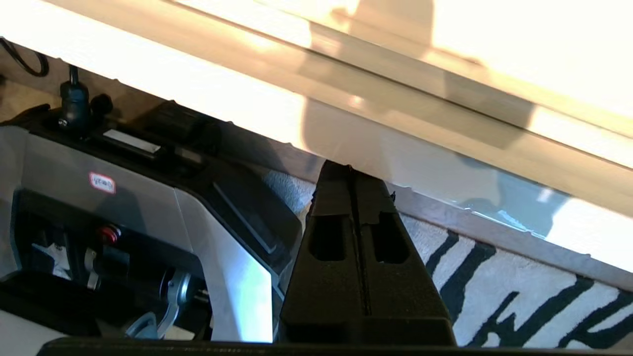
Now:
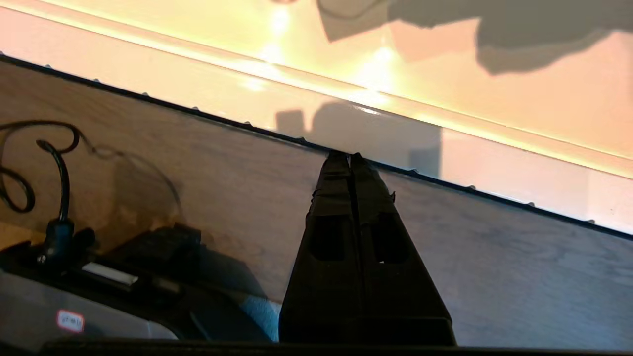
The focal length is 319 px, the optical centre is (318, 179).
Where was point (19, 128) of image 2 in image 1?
out of view
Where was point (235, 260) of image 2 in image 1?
[256, 135]
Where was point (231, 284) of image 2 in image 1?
[253, 158]
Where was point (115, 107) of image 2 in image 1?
out of view
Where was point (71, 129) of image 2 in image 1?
out of view
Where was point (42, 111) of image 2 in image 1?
out of view
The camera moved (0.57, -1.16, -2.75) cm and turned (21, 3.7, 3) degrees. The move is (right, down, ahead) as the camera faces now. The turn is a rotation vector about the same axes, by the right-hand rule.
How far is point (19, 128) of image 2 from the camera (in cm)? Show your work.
Match in image 1: out of view, so can't triangulate
Depth by eye ≈ 60.4 cm
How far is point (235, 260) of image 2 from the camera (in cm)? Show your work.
Match in image 1: (256, 135)
Lens distortion: small
Without the rotation = (256, 135) rotated by (-21, -3.7, -3) degrees = (234, 258)
Shift in y = 258 − 260 = -2 px, too small to triangulate
Depth by eye ≈ 59.5 cm
